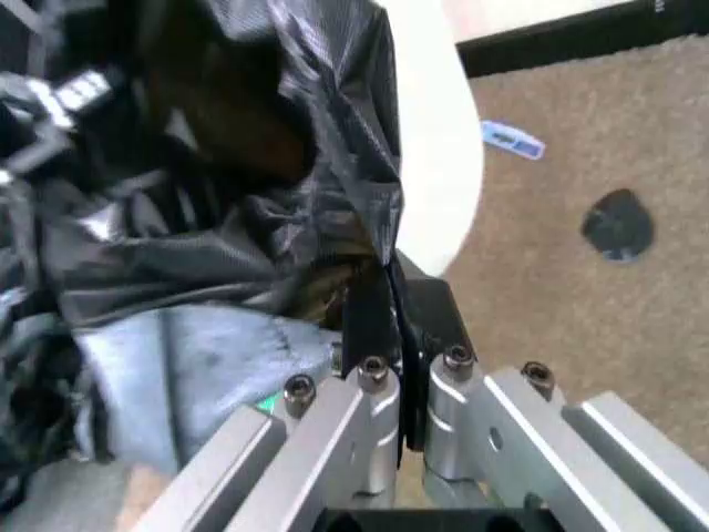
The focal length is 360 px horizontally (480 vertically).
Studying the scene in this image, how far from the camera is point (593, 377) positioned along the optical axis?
36.2 cm

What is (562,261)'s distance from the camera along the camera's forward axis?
414 millimetres

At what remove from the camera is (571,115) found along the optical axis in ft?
1.515

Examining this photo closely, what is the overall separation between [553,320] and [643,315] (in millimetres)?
81

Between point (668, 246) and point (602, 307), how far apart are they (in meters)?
0.079

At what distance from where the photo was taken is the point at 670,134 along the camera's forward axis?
0.399m

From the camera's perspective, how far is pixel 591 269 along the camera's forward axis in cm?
39.5

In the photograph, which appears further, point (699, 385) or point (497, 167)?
point (497, 167)

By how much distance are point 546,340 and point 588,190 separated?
14.9cm

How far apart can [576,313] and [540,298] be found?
38 millimetres

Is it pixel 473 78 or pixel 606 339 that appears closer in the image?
pixel 606 339

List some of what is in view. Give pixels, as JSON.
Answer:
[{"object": "white curve", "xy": [437, 166]}]

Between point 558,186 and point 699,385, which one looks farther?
point 558,186

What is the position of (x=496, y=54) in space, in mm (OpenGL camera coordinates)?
(210, 229, -512)

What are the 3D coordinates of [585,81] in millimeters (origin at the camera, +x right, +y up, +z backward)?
(308, 183, -465)

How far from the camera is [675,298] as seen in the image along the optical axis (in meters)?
0.351

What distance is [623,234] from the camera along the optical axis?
39.1 cm

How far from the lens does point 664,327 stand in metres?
0.348
